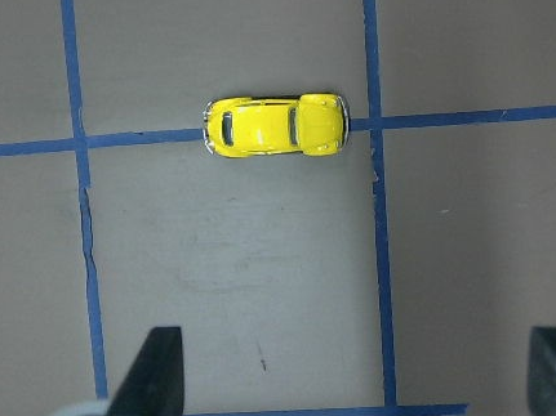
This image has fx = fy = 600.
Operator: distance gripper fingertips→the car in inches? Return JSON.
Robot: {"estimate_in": 11.6}
